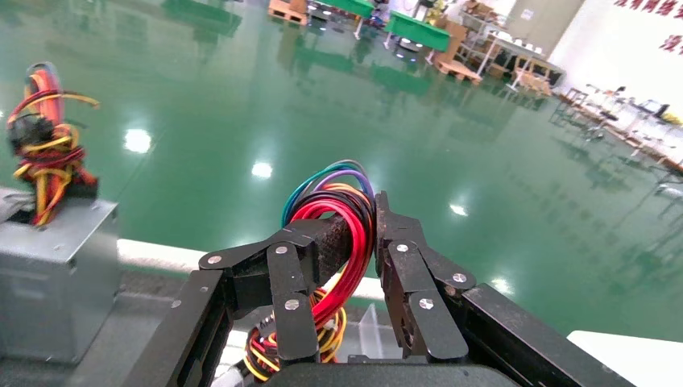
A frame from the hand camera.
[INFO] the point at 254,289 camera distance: 4.4in.
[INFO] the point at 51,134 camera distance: 11.0in.
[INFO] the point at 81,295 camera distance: 12.6in.
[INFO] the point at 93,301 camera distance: 13.7in.
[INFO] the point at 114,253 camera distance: 14.4in.
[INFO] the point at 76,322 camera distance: 12.7in.
